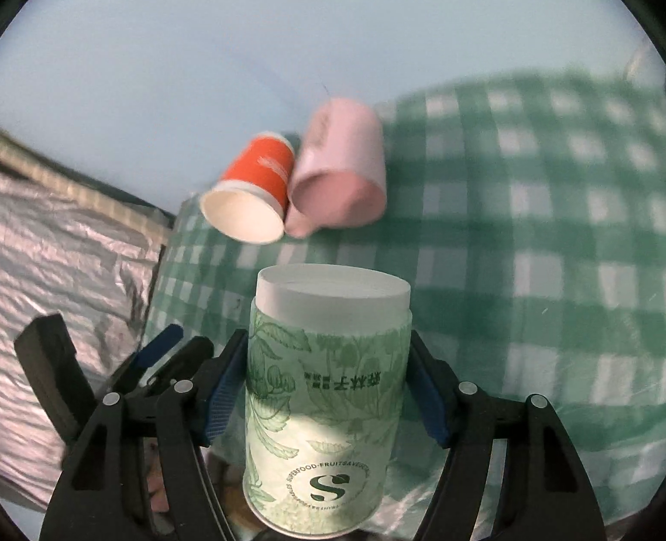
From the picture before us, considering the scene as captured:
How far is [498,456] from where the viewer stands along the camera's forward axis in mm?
108

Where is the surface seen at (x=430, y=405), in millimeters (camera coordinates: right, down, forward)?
(34, 46, 79)

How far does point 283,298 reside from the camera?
8.1cm

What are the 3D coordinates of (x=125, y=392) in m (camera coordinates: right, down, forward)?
(-0.174, 0.104, 0.155)

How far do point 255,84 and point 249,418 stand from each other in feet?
1.058

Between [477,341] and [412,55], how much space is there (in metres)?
0.261

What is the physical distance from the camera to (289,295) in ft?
0.262

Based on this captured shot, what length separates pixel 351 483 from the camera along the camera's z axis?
78mm

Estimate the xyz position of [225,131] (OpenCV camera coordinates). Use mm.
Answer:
(-153, -201, 324)

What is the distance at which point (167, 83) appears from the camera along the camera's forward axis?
22.7 cm

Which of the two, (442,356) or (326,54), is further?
(326,54)

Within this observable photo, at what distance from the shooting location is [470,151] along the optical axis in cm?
18.6

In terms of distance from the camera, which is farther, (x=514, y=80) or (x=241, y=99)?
(x=241, y=99)

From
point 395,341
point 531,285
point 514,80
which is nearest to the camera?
point 395,341

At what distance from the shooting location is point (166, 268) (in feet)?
1.435

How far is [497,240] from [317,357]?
0.489 ft

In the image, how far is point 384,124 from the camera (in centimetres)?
25.0

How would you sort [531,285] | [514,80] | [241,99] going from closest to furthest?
[531,285]
[514,80]
[241,99]

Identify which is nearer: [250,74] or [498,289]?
[498,289]

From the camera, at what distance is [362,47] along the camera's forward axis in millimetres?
191

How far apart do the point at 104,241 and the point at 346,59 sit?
66.5 cm

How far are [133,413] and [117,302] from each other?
0.644 metres

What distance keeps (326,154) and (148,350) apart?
8.99 inches
